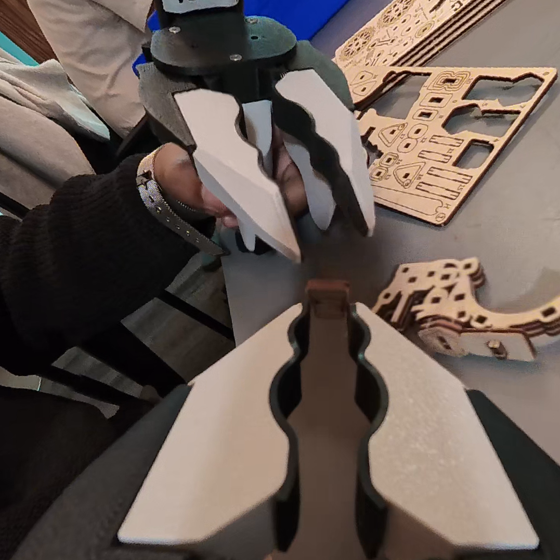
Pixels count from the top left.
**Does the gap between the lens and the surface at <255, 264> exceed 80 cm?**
No

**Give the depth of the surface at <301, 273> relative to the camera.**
26.2 cm

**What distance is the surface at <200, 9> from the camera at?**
24.5 cm

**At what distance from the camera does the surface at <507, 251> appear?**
16.8 cm

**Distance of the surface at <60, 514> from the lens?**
6.7 cm

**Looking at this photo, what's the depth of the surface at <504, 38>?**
25.2 cm

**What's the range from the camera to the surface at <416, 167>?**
23.2 cm

